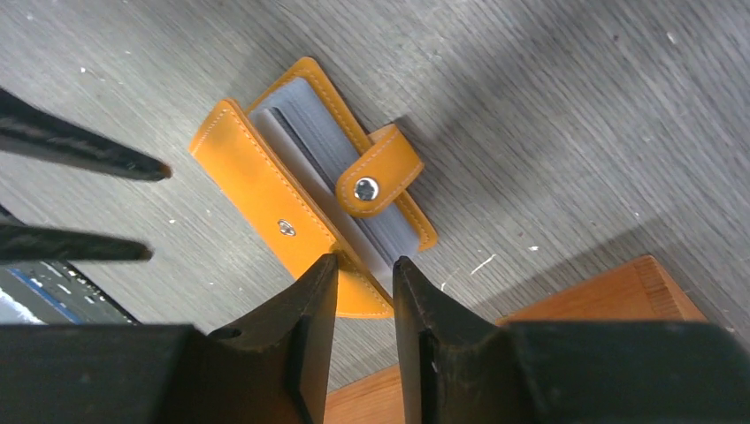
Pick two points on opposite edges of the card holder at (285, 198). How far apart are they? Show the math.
Real size ≈ 7.3 cm
Edges: (265, 242), (399, 132)
Apparent size = sqrt((399 - 265)^2 + (242 - 132)^2) = 173 px
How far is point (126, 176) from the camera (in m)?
0.112
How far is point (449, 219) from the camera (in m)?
0.179
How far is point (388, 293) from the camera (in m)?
0.167
